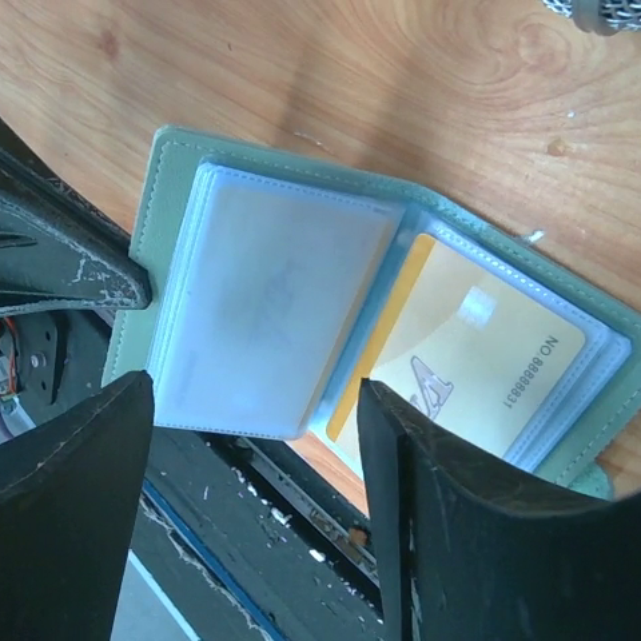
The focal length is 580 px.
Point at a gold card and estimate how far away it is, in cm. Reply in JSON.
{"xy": [472, 350], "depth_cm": 16.3}
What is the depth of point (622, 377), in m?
0.144
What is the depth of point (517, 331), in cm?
15.4
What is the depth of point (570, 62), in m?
0.141
